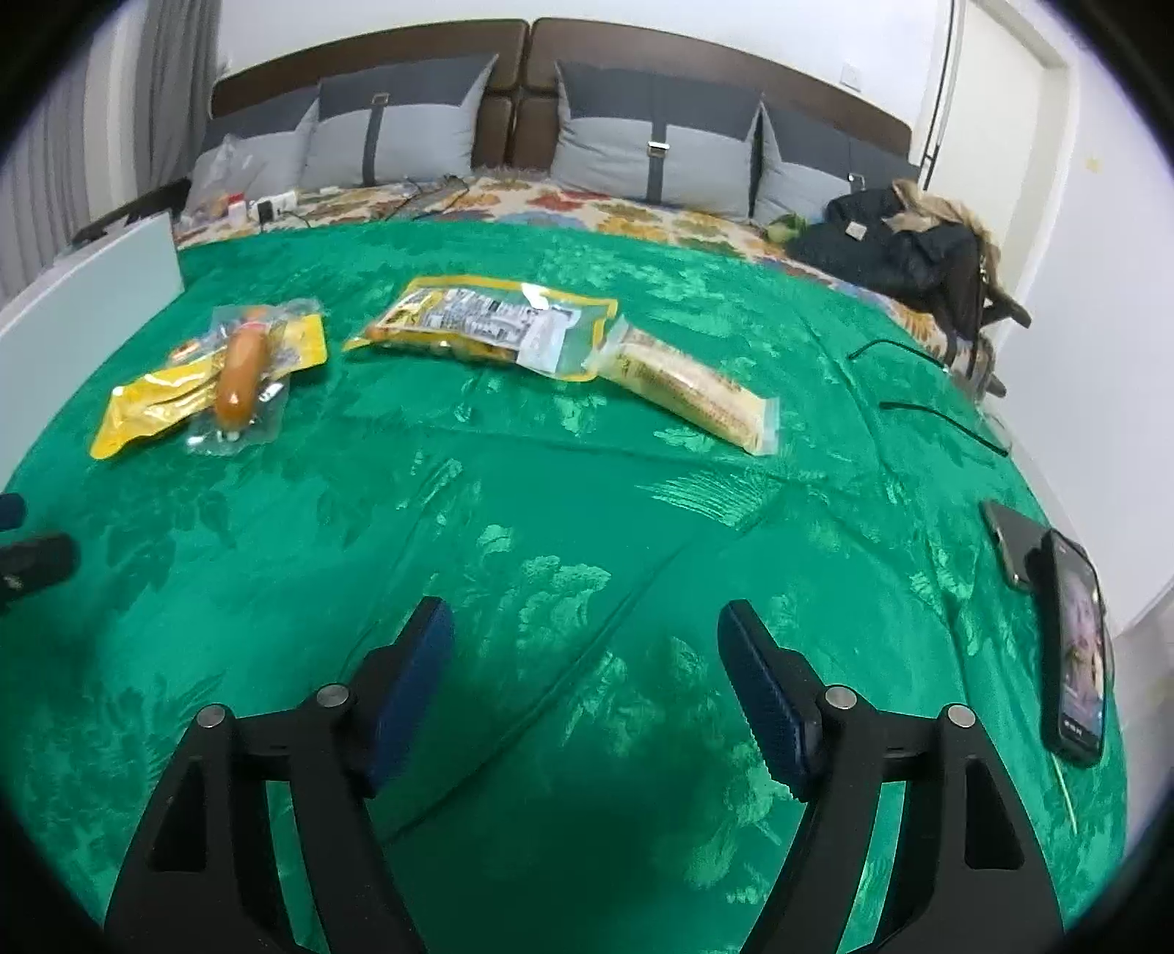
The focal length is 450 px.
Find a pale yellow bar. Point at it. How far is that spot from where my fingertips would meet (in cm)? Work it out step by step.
Where the fingertips would meet: pixel (585, 610), depth ≈ 12.9 cm
Pale yellow bar: pixel (696, 397), depth ≈ 21.0 cm
Forward = object depth − fingertip depth = 21.0 − 12.9 = 8.1 cm
Right of the fingertips ≈ 5.4 cm
Down from the fingertips ≈ -7.9 cm
Distance = √(forward² + right² + down²) = √(8.1² + 5.4² + (-7.9)²) = 12.5 cm
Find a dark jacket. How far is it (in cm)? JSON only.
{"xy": [902, 235], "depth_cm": 78.8}
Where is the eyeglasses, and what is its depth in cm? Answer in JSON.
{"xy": [938, 419], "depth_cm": 28.7}
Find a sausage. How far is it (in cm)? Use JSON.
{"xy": [238, 379], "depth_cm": 17.3}
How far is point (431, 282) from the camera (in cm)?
26.7
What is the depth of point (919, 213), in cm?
77.3
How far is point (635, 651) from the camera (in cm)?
13.8
